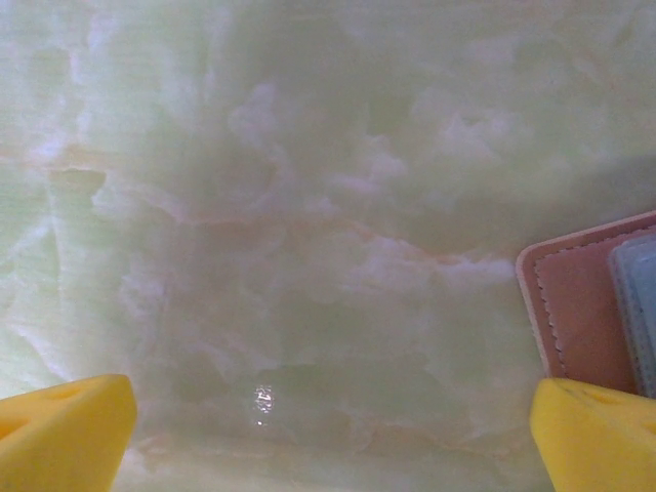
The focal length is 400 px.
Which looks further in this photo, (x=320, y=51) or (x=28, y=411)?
(x=320, y=51)

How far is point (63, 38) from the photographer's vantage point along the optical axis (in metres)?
0.099

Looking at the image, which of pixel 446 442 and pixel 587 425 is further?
pixel 446 442

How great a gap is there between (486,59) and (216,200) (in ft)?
0.228

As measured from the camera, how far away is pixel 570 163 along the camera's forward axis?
88 millimetres

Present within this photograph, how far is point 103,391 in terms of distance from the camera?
0.082 m

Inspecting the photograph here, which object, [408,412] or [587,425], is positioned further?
[408,412]

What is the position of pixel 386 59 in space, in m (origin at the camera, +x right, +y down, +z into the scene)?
(0.013, -0.042, 0.091)

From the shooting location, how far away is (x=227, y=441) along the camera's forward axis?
10.3 centimetres

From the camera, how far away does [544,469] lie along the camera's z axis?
0.309ft

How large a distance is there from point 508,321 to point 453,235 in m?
0.024

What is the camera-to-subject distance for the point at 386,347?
3.78 inches

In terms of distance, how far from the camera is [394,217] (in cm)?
9.3

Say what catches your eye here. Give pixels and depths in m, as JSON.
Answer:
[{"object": "glossy green marbled table", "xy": [309, 206], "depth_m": 0.095}]

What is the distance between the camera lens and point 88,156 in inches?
3.96

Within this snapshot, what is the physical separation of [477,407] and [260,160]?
0.078 metres

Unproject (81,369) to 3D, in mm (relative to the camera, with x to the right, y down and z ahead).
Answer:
(-65, 33, 106)
